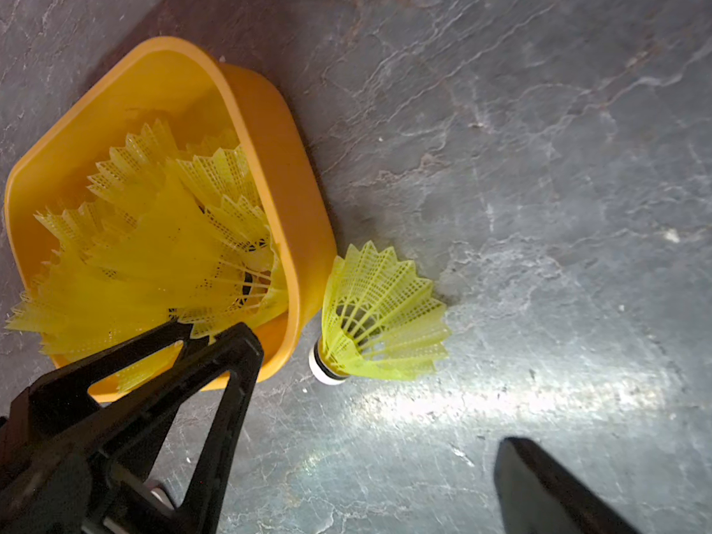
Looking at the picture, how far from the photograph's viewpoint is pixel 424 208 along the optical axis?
221 mm

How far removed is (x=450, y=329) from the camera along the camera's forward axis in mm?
233

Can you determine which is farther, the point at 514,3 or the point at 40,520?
the point at 514,3

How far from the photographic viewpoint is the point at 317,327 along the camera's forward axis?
0.270 m

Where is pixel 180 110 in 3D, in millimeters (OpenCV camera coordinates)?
(-112, -92, 251)

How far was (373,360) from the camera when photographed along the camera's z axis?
225 millimetres

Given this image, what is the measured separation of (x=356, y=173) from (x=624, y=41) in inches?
4.75

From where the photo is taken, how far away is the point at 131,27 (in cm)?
26.8

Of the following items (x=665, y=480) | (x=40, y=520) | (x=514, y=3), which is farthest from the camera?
(x=665, y=480)

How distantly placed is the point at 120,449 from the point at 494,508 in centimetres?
19.9

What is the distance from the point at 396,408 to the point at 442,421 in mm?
25

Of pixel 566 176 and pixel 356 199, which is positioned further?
pixel 356 199

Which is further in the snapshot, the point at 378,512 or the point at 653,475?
the point at 378,512

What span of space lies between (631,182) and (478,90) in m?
0.068

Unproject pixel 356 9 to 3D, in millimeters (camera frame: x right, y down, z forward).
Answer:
(0, -120, 206)

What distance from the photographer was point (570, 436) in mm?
225

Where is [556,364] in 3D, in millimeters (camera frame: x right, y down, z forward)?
(89, 40, 218)

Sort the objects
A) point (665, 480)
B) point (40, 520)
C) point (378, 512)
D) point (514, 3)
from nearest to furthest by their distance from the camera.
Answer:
point (40, 520), point (514, 3), point (665, 480), point (378, 512)

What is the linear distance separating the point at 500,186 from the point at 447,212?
2.6 centimetres

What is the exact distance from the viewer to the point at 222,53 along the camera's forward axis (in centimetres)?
24.3

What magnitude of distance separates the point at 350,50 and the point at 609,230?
138mm

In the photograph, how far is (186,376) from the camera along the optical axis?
150 millimetres

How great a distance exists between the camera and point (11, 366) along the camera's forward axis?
485 mm
